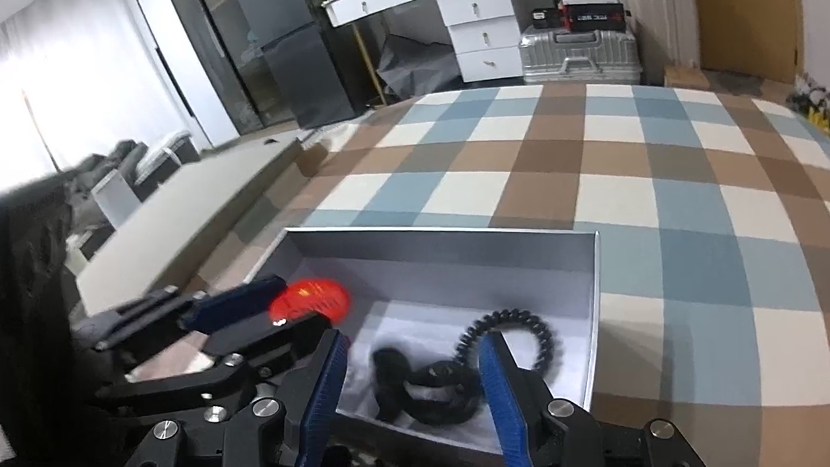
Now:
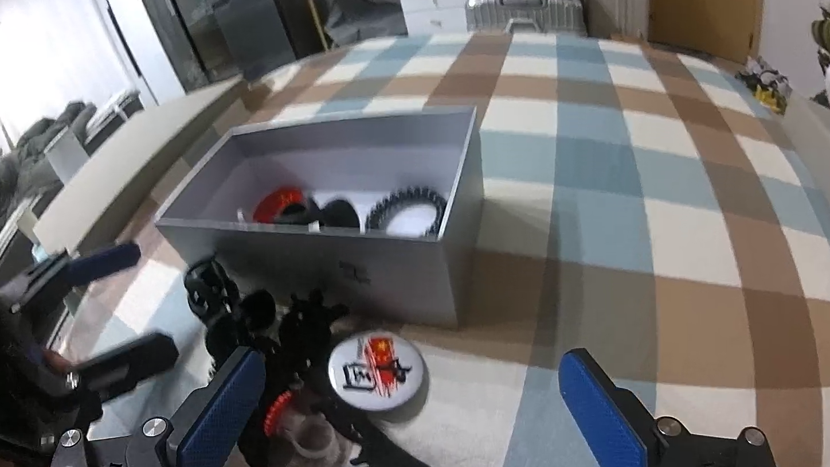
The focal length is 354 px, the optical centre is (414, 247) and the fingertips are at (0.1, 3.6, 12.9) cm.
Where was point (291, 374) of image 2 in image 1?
out of view
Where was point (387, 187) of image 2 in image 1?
[482, 307]
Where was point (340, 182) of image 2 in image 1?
[424, 295]
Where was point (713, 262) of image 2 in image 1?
[815, 378]
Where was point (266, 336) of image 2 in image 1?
out of view
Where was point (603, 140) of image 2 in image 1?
[706, 229]
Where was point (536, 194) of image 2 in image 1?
[646, 314]
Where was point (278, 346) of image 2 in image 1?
out of view
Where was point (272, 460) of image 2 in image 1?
out of view
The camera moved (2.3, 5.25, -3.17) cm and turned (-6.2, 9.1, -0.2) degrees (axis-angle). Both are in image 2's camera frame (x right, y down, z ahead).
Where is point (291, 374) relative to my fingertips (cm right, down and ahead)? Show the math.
Same point in image 1: out of view, so can't triangulate
Estimated depth ~ 15.4 cm
Right of the camera ~ -5.9 cm
Down from the camera ~ 6.1 cm
From the fingertips = (right, down, depth) - fingertips = (-5.9, 6.1, 15.4) - (0.1, 3.6, 12.9) = (-6.0, 2.5, 2.5) cm
Would closing now pinch that exact spot? no
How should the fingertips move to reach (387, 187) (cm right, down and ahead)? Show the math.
Same point in image 1: (482, 307)
Lens distortion: small
Without the rotation = (482, 307) rotated by (6.2, -9.1, 0.2) degrees = (424, 268)
Parallax in y = 268 - 187 = 81 px
Pixels from centre = 268 - 247 = 21 px
Depth = (focal length * move down - pixels from centre * move ahead) / parallax = (354 * 5.25 - 21 * (-3.17)) / 81 = (1858.5 - (-66.57)) / 81 = 1925.07 / 81 = 23.8 cm
Right of the camera = (x - centre x) * depth / focal length = (387 - 414) * 23.8 / 354 = -1.8 cm
Down from the camera = (y - centre y) * depth / focal length = (187 - 247) * 23.8 / 354 = -4.0 cm
From the fingertips = (right, down, depth) - fingertips = (-1.8, -4.0, 23.8) - (0.1, 3.6, 12.9) = (-1.9, -7.6, 10.9) cm
Would closing now pinch that exact spot? no
